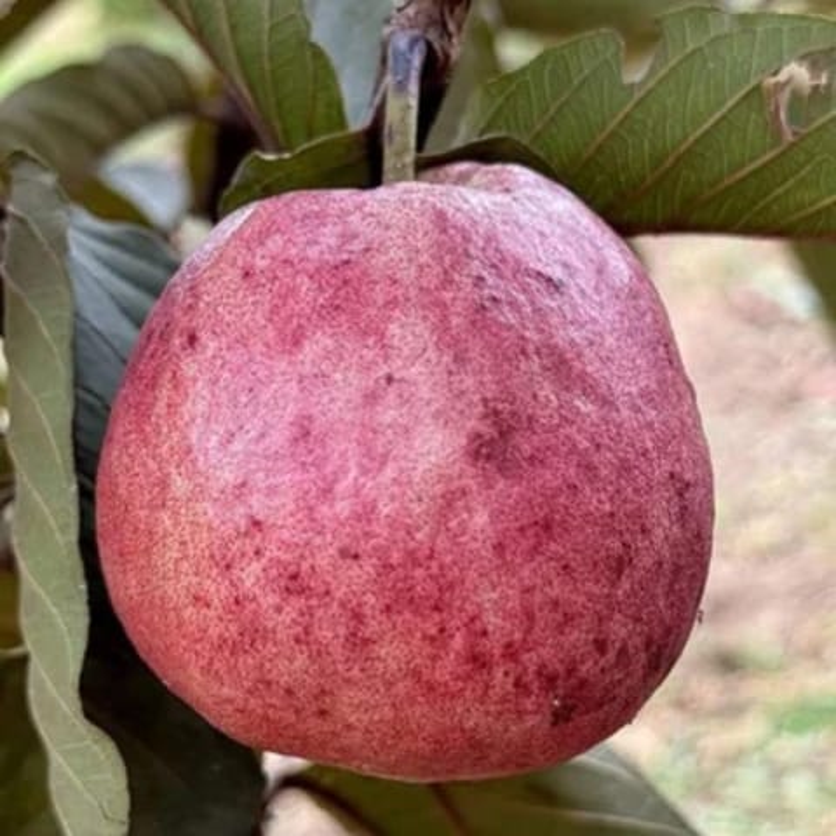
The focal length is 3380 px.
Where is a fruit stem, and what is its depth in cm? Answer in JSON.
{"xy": [403, 105], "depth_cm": 44.3}
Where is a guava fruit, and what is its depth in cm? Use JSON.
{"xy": [411, 478], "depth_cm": 40.3}
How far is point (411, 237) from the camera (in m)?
0.420
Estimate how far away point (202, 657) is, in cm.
41.5
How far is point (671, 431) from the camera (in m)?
0.421
